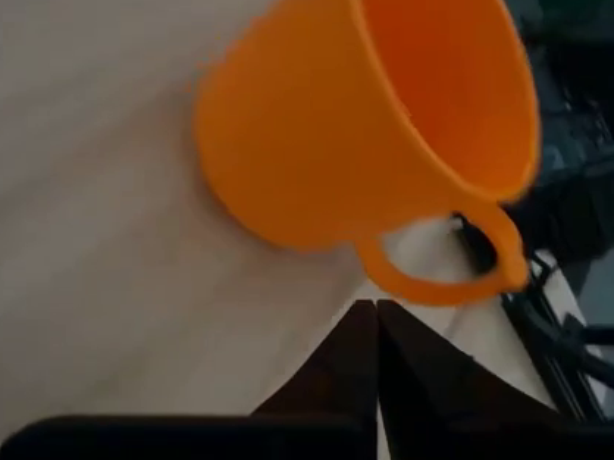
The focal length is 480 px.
end-effector offset to the orange mug - Left by 3 mm, up by 47 mm, forward by 17 mm
